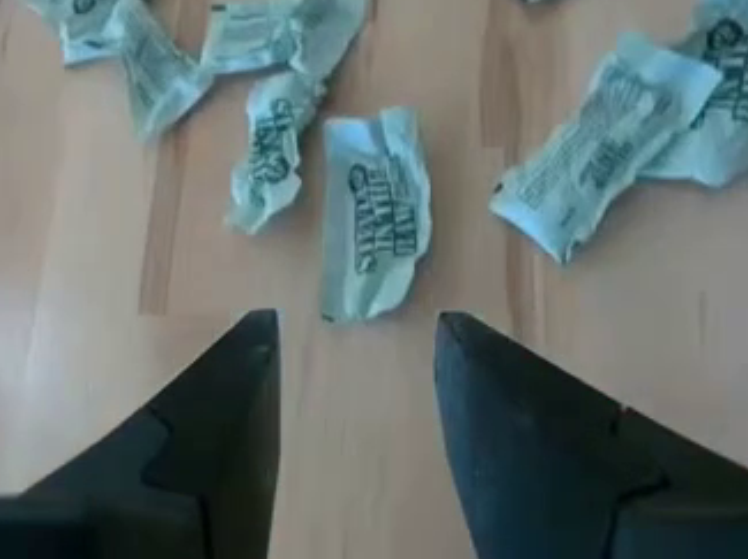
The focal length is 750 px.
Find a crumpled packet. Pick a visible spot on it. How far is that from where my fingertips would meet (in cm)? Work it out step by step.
Where the fingertips would meet: pixel (361, 344), depth ≈ 11.0 cm
Crumpled packet: pixel (371, 242), depth ≈ 20.3 cm
Forward = object depth − fingertip depth = 20.3 − 11.0 = 9.3 cm
Right of the fingertips ≈ 1.1 cm
Down from the fingertips ≈ -1.1 cm
Straight-line distance = √(forward² + right² + down²) = √(9.3² + 1.1² + (-1.1)²) = 9.4 cm
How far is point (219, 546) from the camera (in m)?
0.06
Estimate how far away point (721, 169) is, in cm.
16.7
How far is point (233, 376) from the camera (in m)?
0.08
